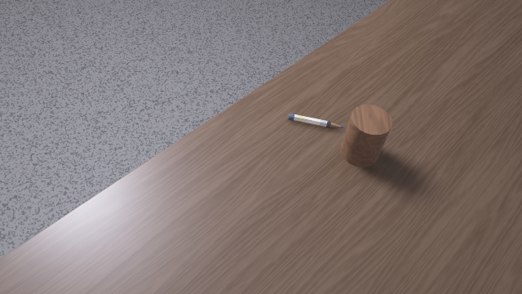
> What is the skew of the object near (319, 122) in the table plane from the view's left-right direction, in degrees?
12
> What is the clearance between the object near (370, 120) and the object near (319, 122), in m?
0.019
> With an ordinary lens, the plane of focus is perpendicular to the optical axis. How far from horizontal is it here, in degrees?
40
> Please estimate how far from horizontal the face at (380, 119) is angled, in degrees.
0
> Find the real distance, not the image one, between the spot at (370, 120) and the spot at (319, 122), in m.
0.103
